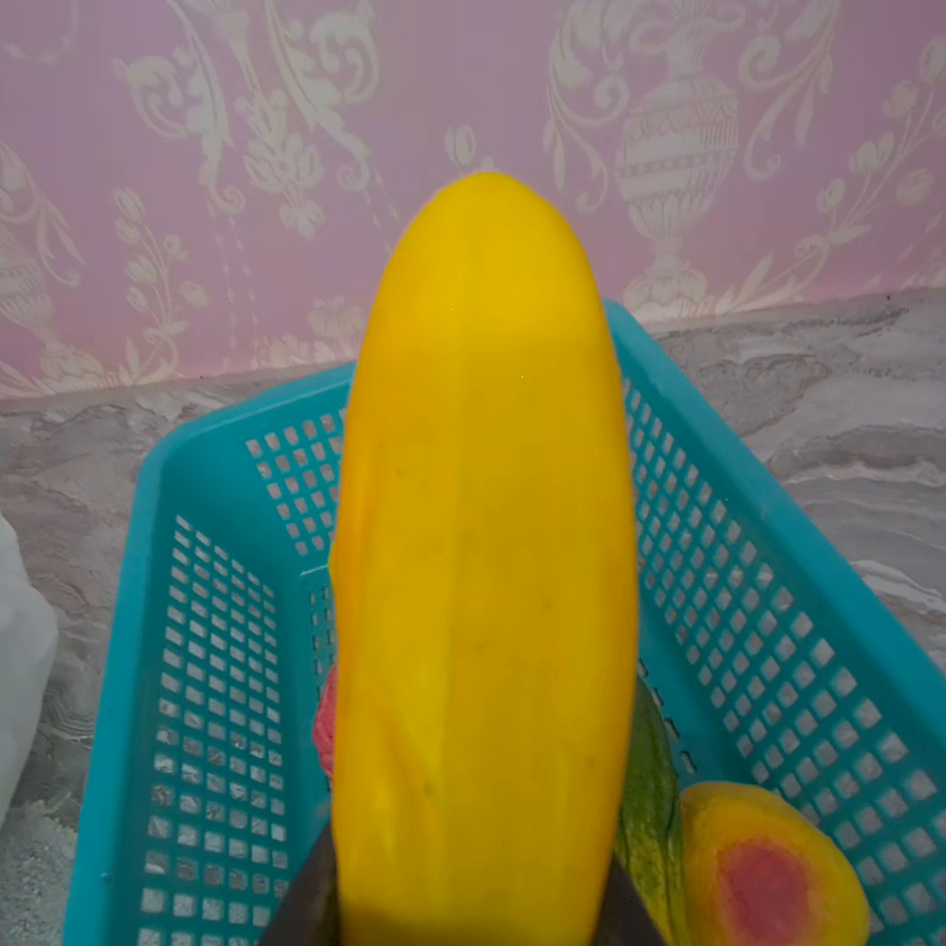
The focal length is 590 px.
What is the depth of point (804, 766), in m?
0.230
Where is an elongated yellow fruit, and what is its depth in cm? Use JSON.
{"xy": [482, 567], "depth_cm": 7.9}
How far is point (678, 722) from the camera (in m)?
0.283
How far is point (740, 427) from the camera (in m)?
0.392
